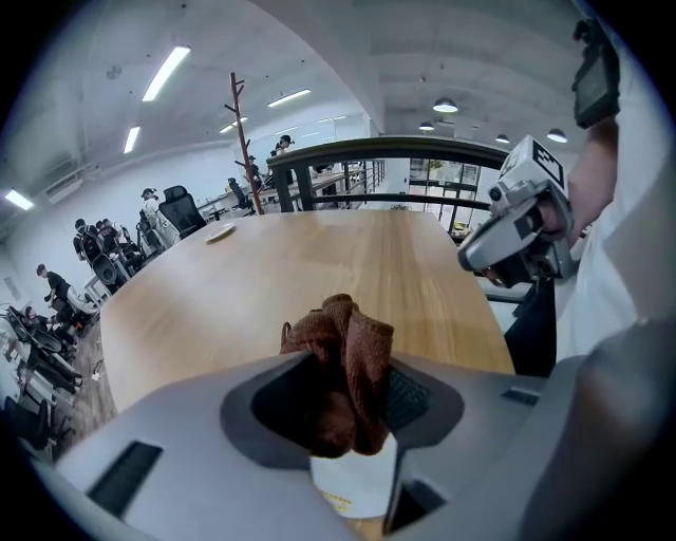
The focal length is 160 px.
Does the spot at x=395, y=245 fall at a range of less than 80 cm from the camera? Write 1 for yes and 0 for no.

1

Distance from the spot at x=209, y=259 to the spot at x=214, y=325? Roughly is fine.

Around 31 cm, point to point.

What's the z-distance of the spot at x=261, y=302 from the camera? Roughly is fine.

The spot at x=261, y=302 sits about 25 cm away.

